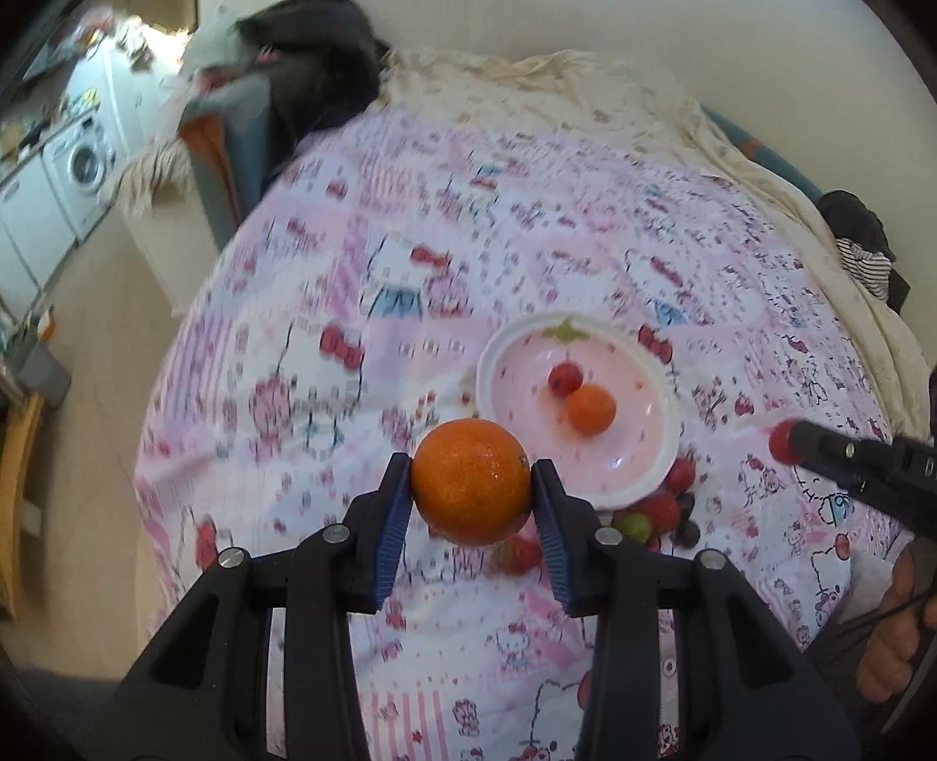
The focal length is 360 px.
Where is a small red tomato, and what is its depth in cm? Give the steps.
Pixel: (564, 379)
Edges: (550, 388), (580, 368)
Size in pixels = √((580 - 550)² + (388 - 368)²) = 36 px
Actual size ≈ 3.2 cm
Distance from the camera = focal length · actual size / size in pixels = 360 · 3.2 / 36 = 32.0 cm
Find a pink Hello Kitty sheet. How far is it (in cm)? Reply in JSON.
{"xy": [337, 331], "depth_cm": 29.9}
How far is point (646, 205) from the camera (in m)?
0.540
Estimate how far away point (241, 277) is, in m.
0.293
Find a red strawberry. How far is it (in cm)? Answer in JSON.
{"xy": [662, 508], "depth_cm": 25.1}
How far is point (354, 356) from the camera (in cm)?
29.4
